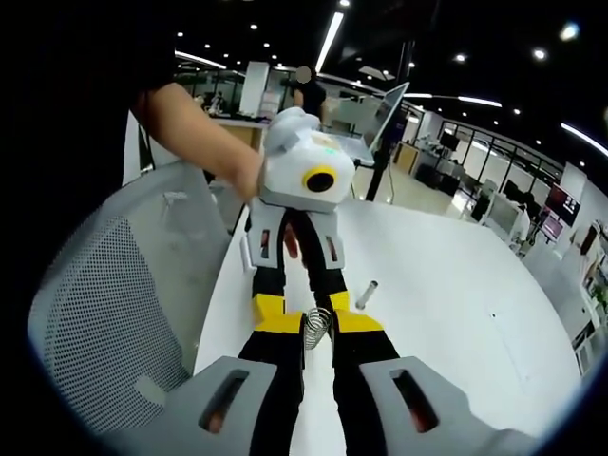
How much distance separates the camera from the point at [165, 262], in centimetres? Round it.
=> ~21 centimetres
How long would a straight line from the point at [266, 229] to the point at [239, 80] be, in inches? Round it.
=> ~235 inches
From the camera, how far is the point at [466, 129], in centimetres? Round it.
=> ~414 centimetres
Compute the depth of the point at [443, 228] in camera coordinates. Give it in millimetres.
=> ~638 millimetres
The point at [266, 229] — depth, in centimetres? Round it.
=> ~17 centimetres
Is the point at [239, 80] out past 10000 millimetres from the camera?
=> no
